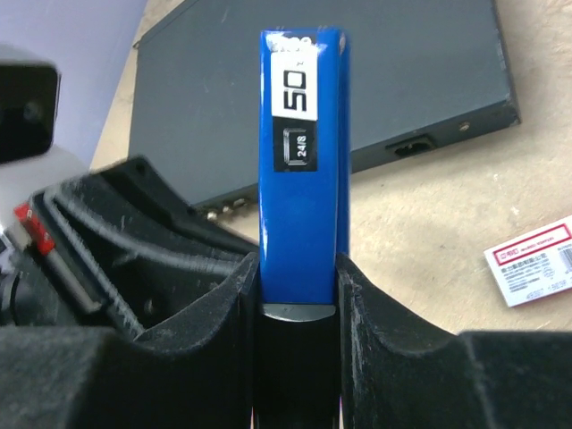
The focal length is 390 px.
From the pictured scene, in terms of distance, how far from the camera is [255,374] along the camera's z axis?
113 mm

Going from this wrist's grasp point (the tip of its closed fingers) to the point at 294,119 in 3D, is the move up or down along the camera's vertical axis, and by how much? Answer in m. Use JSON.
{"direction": "up", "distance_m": 0.045}

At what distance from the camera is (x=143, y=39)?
22.16 inches

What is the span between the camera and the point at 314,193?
11.6 cm

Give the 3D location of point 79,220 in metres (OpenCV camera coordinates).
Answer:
(-0.079, 0.002, 0.151)

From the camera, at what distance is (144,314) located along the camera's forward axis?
16.1 cm

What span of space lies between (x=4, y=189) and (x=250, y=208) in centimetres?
26.5

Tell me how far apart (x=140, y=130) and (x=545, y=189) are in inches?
17.88

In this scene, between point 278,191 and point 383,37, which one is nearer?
point 278,191

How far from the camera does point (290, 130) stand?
0.374ft

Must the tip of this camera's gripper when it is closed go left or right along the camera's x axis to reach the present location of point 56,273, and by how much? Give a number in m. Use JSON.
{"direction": "left", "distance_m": 0.094}

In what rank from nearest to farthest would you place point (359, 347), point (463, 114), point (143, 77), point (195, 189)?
point (359, 347) → point (463, 114) → point (195, 189) → point (143, 77)

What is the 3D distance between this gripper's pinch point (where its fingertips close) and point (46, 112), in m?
0.126

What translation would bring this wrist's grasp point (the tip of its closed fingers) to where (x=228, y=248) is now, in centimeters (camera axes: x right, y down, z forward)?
(-3.0, -0.2, 2.5)

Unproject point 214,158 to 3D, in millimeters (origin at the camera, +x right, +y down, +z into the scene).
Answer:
(-71, -56, 394)

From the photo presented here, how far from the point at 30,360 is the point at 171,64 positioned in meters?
0.517

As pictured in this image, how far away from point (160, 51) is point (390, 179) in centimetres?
37.6

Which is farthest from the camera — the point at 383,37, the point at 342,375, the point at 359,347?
the point at 383,37

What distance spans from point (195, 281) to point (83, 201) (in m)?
0.053

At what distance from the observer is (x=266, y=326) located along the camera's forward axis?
0.367 ft

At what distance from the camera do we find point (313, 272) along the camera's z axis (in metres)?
0.116

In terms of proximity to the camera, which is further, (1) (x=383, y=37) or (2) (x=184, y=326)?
(1) (x=383, y=37)

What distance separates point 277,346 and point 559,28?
0.285 meters

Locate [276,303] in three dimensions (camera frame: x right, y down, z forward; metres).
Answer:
(-0.003, 0.027, 0.117)

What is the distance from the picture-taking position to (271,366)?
0.367 ft

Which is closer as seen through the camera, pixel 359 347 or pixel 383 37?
pixel 359 347

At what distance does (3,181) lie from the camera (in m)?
0.155
